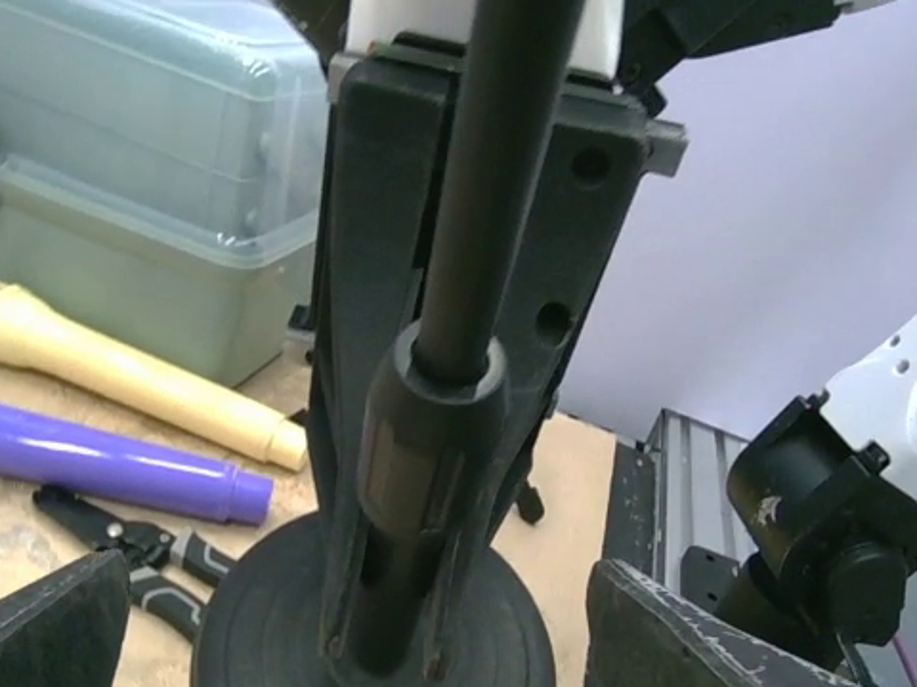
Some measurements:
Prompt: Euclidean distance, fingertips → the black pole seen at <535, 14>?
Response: I estimate 9.6 centimetres.

